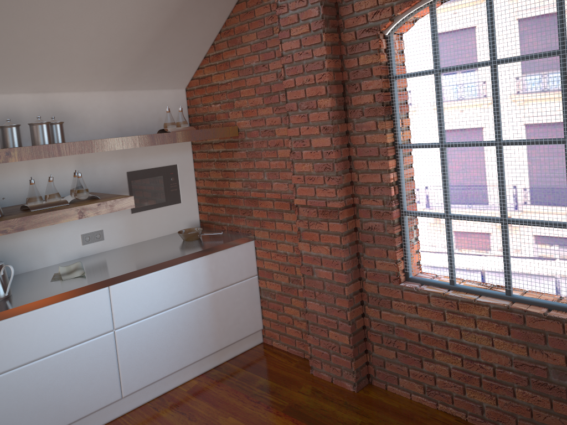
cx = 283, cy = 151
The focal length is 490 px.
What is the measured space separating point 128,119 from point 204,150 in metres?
0.67

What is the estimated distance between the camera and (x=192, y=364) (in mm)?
3368

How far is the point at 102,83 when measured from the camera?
361 cm

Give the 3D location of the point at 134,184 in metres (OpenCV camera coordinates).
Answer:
(-1.18, 0.26, 3.85)

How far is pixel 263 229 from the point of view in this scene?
3.70 metres

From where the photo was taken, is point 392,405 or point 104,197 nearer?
point 392,405

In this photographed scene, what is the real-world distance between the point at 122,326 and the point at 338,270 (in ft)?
4.52

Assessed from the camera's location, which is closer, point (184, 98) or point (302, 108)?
point (302, 108)

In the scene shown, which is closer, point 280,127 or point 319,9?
point 319,9

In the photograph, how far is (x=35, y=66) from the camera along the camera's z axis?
3.15 m

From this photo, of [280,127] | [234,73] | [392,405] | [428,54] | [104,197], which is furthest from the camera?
[428,54]

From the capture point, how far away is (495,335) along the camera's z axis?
2486 mm

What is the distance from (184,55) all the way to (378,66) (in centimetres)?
169

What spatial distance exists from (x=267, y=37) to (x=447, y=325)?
2164 mm

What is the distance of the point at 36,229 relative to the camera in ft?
11.0

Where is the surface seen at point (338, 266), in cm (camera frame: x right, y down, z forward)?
(34, 71, 300)

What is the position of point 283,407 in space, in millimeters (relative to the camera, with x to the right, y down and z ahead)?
(-2, 1544, 2932)

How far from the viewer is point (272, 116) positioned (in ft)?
11.4

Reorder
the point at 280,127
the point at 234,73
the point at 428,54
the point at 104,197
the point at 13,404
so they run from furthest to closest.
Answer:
1. the point at 428,54
2. the point at 234,73
3. the point at 280,127
4. the point at 104,197
5. the point at 13,404

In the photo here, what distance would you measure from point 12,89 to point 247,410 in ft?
8.33

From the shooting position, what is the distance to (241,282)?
366 centimetres

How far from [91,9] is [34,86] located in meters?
0.73

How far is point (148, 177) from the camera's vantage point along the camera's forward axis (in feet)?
12.9
